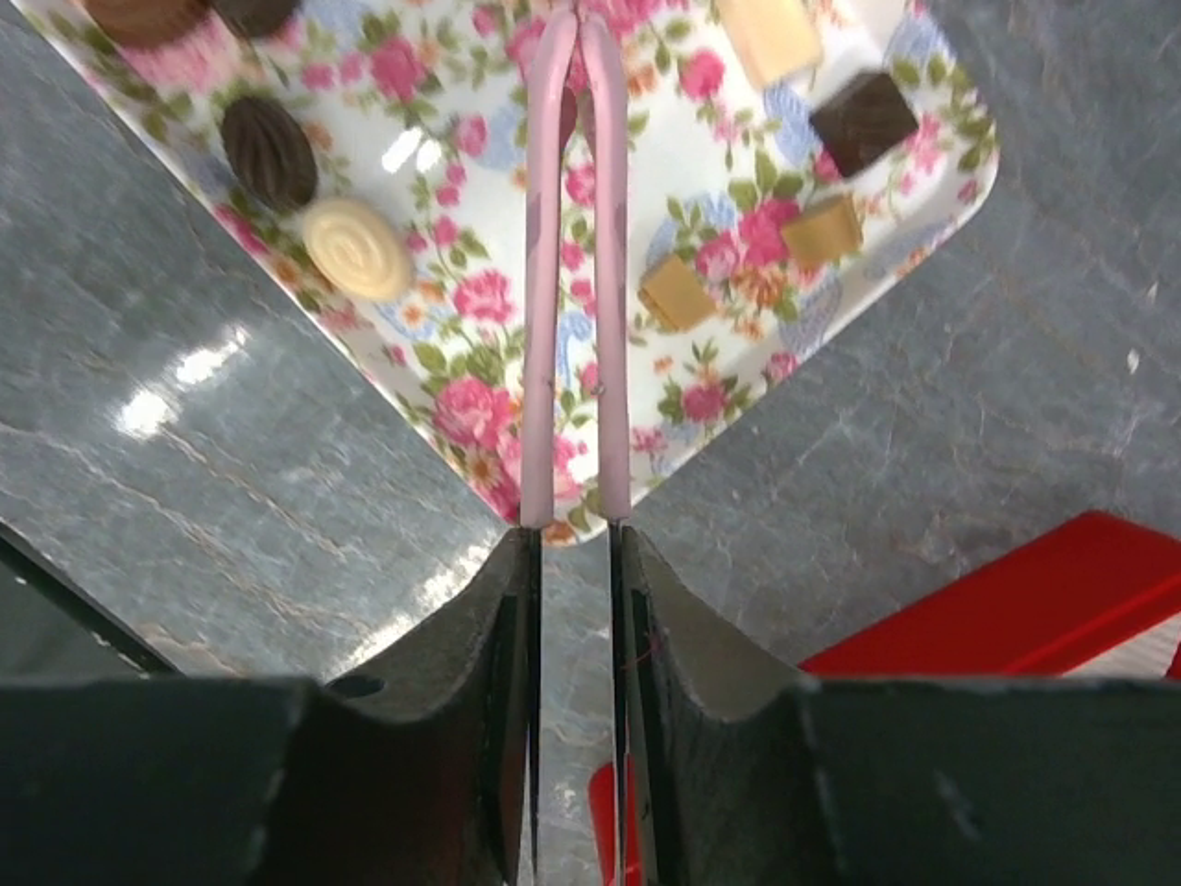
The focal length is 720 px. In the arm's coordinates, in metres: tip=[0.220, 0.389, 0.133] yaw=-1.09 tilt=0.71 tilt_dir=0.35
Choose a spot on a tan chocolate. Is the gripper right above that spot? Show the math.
Tan chocolate: pixel (674, 294)
Spot straight below the gripper: (546, 452)
Gap right in the image ~ 0.042 m
Gap up in the image ~ 0.055 m
Image right, in the arm's axes = (cos(yaw), sin(yaw)) = (cos(-1.09), sin(-1.09)) = (0.462, -0.887)
Image up, in the arm's axes = (-sin(yaw), cos(yaw)) = (0.887, 0.462)
Move = gap right * image right + gap up * image up = 0.042 * (0.462, -0.887) + 0.055 * (0.887, 0.462) = (0.068, -0.012) m
Goal = tip + move = (0.220, 0.389) + (0.068, -0.012) = (0.288, 0.377) m
Length of the move = sqrt(0.068**2 + (-0.012)**2) = 0.069 m
Lined up (within 0.02 m)? 0.069 >= 0.02, so no
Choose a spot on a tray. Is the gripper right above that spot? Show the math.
Tray: pixel (403, 91)
Spot straight below the gripper: (546, 452)
Gap right in the image ~ -0.044 m
Gap up in the image ~ 0.120 m
Image right, in the arm's axes = (cos(yaw), sin(yaw)) = (cos(-1.09), sin(-1.09)) = (0.462, -0.887)
Image up, in the arm's axes = (-sin(yaw), cos(yaw)) = (0.887, 0.462)
Move = gap right * image right + gap up * image up = -0.044 * (0.462, -0.887) + 0.120 * (0.887, 0.462) = (0.086, 0.094) m
Goal = tip + move = (0.220, 0.389) + (0.086, 0.094) = (0.306, 0.483) m
Length of the move = sqrt(0.086**2 + 0.094**2) = 0.127 m
Lined up (within 0.02 m)? 0.127 >= 0.02, so no
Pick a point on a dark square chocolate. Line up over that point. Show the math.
Dark square chocolate: pixel (868, 119)
Spot straight below the gripper: (546, 452)
Gap right in the image ~ 0.105 m
Gap up in the image ~ 0.111 m
Image right, in the arm's axes = (cos(yaw), sin(yaw)) = (cos(-1.09), sin(-1.09)) = (0.462, -0.887)
Image up, in the arm's axes = (-sin(yaw), cos(yaw)) = (0.887, 0.462)
Move = gap right * image right + gap up * image up = 0.105 * (0.462, -0.887) + 0.111 * (0.887, 0.462) = (0.147, -0.042) m
Goal = tip + move = (0.220, 0.389) + (0.147, -0.042) = (0.367, 0.347) m
Length of the move = sqrt(0.147**2 + (-0.042)**2) = 0.153 m
Already lined up (within 0.02 m)? 0.153 >= 0.02, so no
